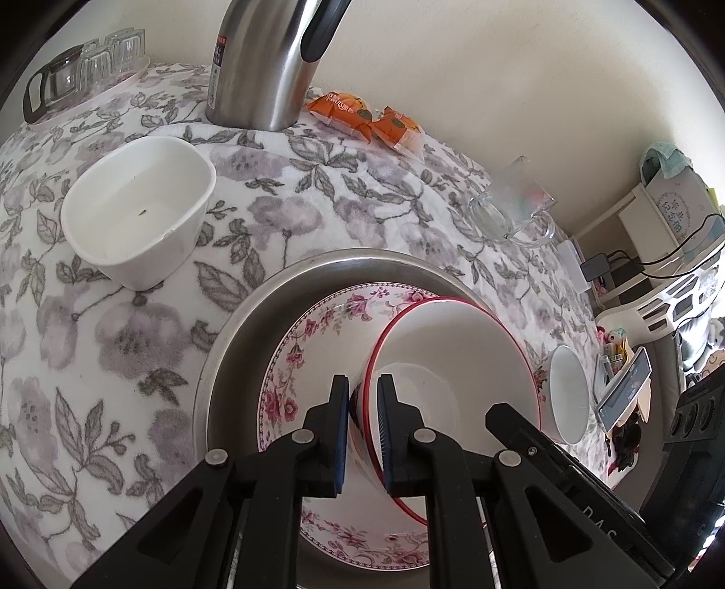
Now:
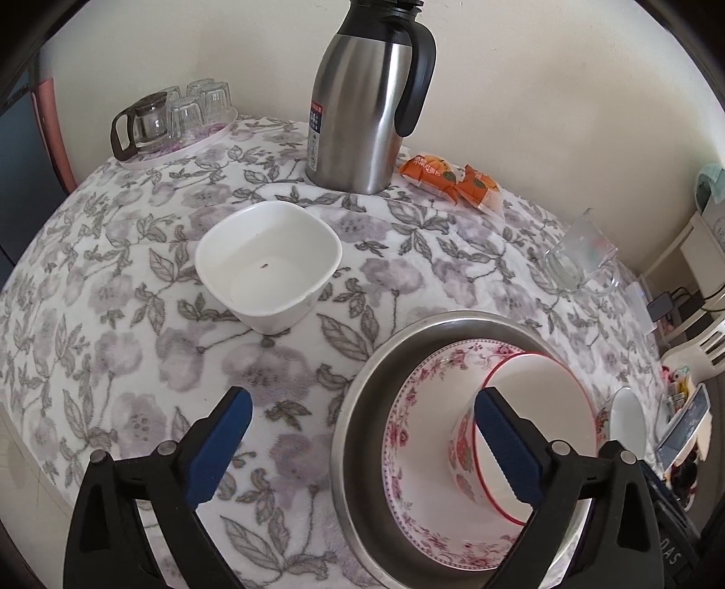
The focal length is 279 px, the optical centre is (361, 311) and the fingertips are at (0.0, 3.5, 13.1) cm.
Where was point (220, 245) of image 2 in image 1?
[91, 192]
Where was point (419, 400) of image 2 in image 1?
[308, 361]
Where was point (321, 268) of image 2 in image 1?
[189, 204]
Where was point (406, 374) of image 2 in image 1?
[287, 327]
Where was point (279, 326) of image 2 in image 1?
[151, 280]
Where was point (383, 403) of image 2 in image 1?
[261, 366]
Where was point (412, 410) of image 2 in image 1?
[299, 374]
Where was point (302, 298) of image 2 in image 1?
[161, 238]
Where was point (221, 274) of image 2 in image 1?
[90, 225]
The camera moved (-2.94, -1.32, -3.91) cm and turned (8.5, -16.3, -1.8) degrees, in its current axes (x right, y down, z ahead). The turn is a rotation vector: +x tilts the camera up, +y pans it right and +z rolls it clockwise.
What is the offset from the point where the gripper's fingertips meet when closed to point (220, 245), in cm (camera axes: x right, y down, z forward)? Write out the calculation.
Match in image 1: (91, 192)
Lens distortion: too large to triangulate
Depth by eye ≈ 21.6 cm
Right of the camera ≈ -12.3 cm
Down from the camera ≈ -5.8 cm
From the fingertips = (right, down, depth) - fingertips = (-12.3, -5.8, 21.6) - (0.0, 3.5, 13.1) = (-12.3, -9.3, 8.5) cm
If I closed now, would that point be between the fingertips? no
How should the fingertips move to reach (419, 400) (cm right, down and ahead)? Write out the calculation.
Match in image 1: (308, 361)
Lens distortion: too large to triangulate
Depth by eye ≈ 19.1 cm
Right of the camera ≈ 4.2 cm
Down from the camera ≈ 6.4 cm
From the fingertips = (right, down, depth) - fingertips = (4.2, 6.4, 19.1) - (0.0, 3.5, 13.1) = (4.2, 2.9, 6.0) cm
If I closed now, would that point be between the fingertips? no
